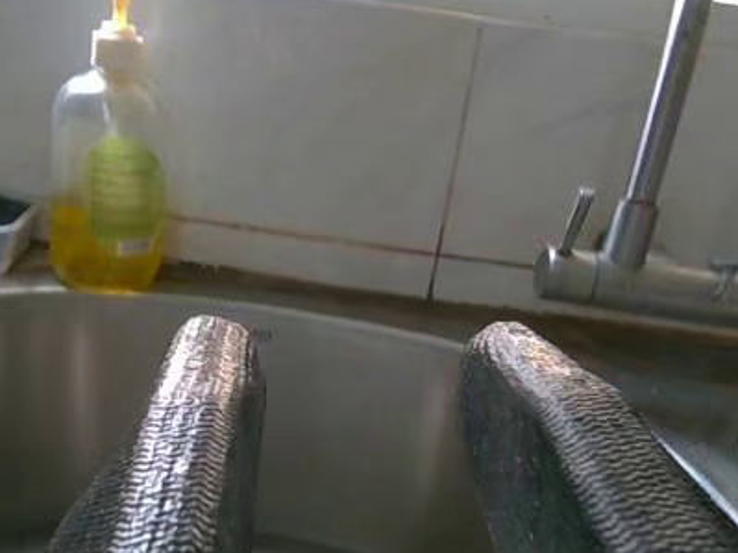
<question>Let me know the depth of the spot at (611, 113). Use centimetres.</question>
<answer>49.7 centimetres</answer>
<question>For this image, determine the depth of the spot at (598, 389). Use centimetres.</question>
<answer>8.0 centimetres</answer>
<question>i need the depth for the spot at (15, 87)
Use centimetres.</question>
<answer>47.5 centimetres</answer>
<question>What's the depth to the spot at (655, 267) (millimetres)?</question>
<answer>418 millimetres</answer>
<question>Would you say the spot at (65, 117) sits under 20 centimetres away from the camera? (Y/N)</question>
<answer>N</answer>
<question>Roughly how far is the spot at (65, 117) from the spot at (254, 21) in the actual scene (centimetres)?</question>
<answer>13.4 centimetres</answer>
